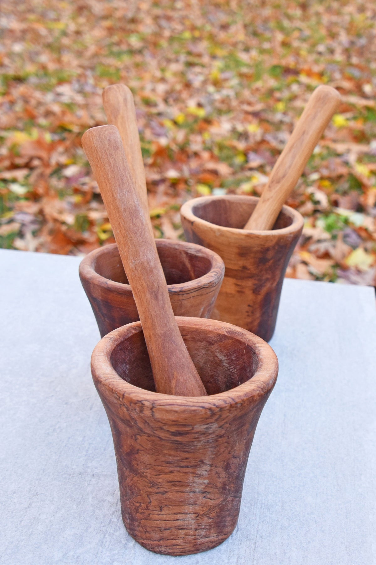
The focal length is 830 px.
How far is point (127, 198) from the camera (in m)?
0.542
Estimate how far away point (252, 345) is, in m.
0.527
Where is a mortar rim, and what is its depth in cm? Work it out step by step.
Location: (188, 402)
Endpoints: (91, 368), (277, 372)
Size in the image = sqrt((277 - 91)^2 + (372 - 368)^2) = 186 px
Actual size: about 10.8 cm
Depth = focal length * actual size / size in the image = 830 * 10.8 / 186 = 48.2 cm
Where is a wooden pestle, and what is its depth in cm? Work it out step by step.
Location: (141, 263)
Endpoints: (98, 127), (184, 394)
Size in the image = sqrt((184 - 98)^2 + (394 - 127)^2) = 281 px
Actual size: about 18.0 cm
Depth = focal length * actual size / size in the image = 830 * 18.0 / 281 = 53.2 cm
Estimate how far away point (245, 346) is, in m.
0.532
